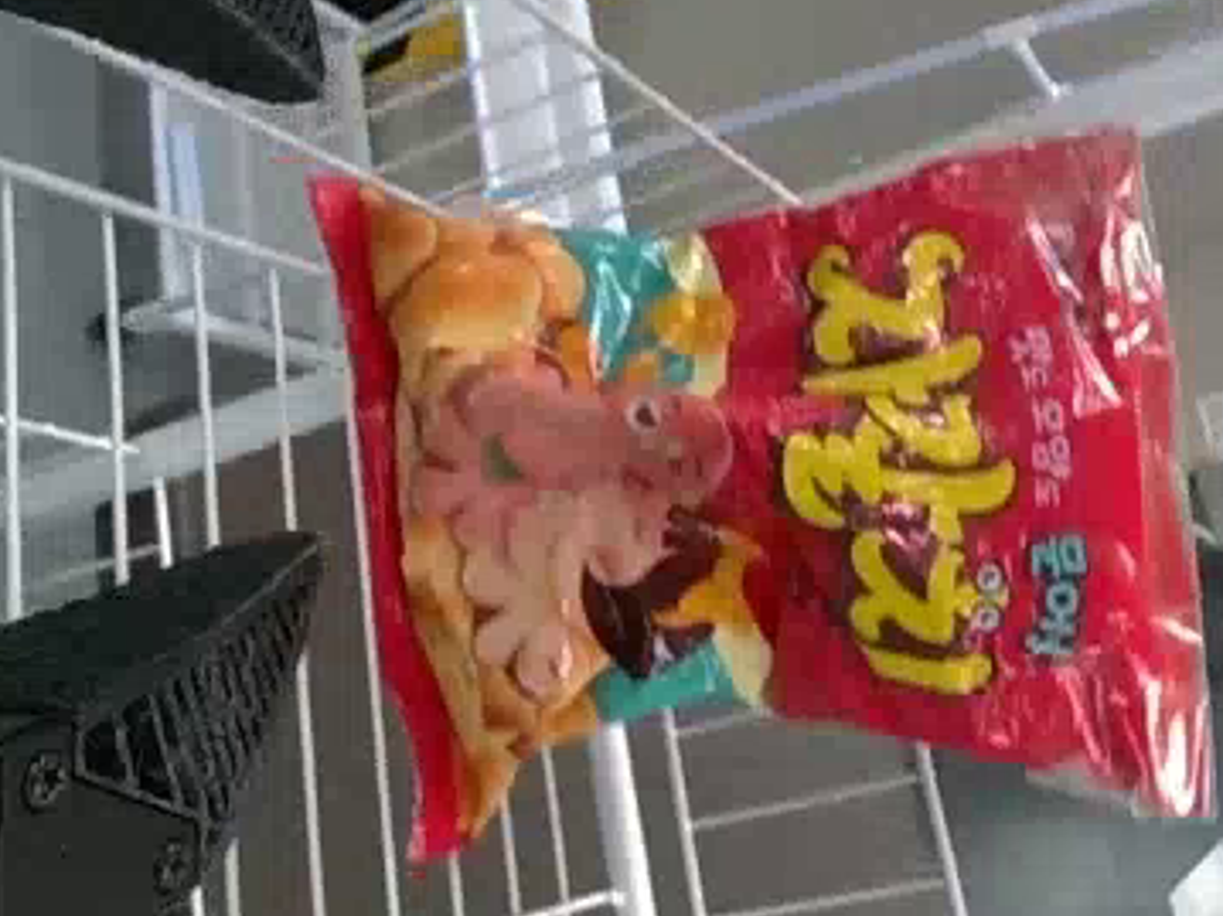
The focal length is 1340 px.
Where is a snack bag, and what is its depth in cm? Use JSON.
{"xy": [832, 461], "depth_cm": 30.1}
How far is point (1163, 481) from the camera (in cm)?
33.2
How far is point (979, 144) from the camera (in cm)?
39.4
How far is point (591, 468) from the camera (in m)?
0.32
